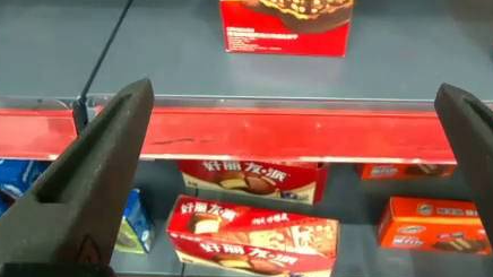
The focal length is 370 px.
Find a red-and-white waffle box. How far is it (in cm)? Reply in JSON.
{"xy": [286, 181], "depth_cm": 64.9}
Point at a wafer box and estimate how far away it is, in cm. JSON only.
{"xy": [426, 224], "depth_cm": 58.6}
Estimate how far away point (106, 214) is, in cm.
8.7
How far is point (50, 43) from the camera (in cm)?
33.1
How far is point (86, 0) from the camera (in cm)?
37.7
